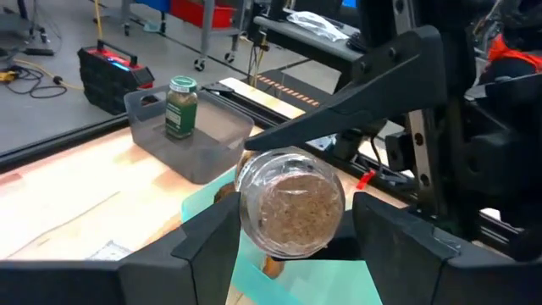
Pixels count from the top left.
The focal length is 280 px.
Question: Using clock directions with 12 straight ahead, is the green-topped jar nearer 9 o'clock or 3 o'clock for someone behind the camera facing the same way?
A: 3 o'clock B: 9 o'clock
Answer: B

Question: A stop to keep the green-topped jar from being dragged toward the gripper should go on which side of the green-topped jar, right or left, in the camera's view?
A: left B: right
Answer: B

